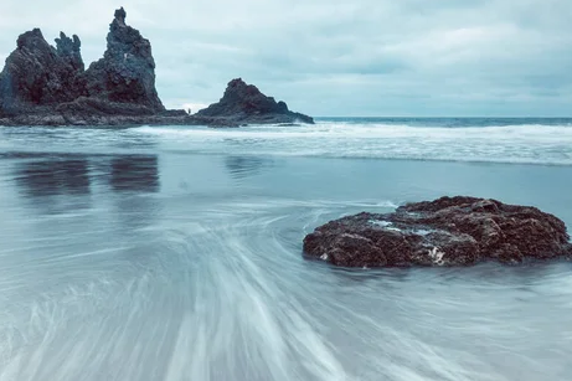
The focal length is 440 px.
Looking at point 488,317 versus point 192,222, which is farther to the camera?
point 192,222

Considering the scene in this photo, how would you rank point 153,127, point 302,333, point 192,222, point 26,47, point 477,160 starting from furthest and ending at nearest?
1. point 26,47
2. point 153,127
3. point 477,160
4. point 192,222
5. point 302,333

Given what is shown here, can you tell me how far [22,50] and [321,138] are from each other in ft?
182

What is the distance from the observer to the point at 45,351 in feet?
9.14

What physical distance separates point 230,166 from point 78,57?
7044 cm

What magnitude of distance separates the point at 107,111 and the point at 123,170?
52681 millimetres

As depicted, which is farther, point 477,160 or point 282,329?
point 477,160

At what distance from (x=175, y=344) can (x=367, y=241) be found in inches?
96.5

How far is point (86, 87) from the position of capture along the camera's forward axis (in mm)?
66346

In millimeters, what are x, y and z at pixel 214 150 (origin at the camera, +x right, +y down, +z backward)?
(-3507, -1923, -21115)

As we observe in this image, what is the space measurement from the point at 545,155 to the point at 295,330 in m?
17.5

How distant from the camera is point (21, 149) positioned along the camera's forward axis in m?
20.4

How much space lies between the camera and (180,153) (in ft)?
64.6

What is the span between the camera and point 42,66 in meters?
63.4

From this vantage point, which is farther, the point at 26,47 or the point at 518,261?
the point at 26,47

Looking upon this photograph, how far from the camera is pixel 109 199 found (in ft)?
27.8

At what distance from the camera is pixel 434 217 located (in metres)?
5.67

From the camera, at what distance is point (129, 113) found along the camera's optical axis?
62.6 meters

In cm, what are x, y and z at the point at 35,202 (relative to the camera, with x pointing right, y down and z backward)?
(-473, 23, -792)

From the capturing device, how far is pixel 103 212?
7228 millimetres

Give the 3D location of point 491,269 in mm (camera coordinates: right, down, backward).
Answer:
(2072, 806, -4587)

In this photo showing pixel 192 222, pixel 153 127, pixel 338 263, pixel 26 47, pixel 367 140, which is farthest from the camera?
pixel 26 47

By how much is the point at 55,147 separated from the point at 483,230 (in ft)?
72.4
